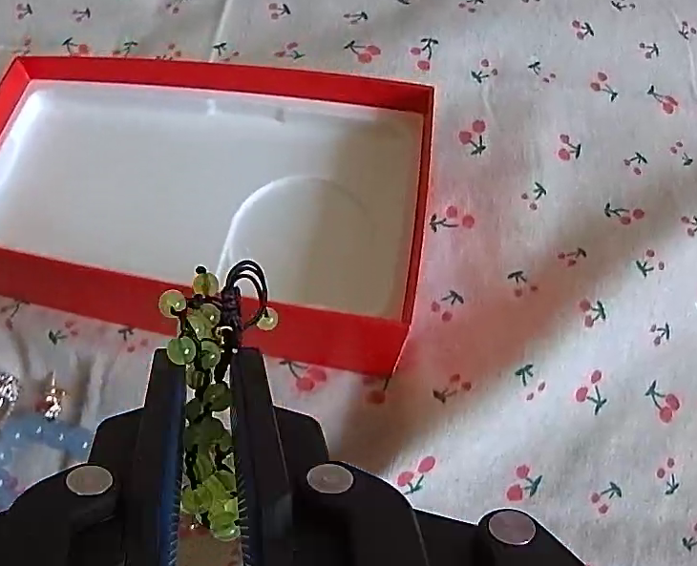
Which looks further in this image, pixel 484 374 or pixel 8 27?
pixel 8 27

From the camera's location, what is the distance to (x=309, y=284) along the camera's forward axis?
0.651ft

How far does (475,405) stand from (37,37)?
0.967 ft

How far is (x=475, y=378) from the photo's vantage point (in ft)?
0.672

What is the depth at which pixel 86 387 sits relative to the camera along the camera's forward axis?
0.214 meters

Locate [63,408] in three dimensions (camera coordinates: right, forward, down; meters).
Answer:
(-0.112, 0.214, 0.054)

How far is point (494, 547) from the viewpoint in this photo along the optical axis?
73mm

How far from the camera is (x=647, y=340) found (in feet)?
0.723

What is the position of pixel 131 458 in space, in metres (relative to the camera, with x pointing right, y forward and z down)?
(-0.032, 0.083, 0.028)

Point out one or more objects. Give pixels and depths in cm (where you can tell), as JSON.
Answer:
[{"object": "green bead bracelet", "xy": [208, 405]}, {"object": "pale blue bead bracelet", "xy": [27, 452]}, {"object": "cherry-print sheet", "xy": [638, 309], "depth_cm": 21.7}, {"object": "red box", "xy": [36, 262], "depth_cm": 17.8}]

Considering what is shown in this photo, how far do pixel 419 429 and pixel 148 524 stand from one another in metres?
0.136

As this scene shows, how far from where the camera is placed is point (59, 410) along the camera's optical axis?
0.213 meters

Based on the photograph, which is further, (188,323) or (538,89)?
(538,89)

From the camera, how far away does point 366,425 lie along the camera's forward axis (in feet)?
0.693

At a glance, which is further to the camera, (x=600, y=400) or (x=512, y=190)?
(x=512, y=190)

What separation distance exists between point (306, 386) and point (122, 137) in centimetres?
12.2

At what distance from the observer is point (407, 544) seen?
7.2 centimetres

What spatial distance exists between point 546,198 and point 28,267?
21.0 centimetres
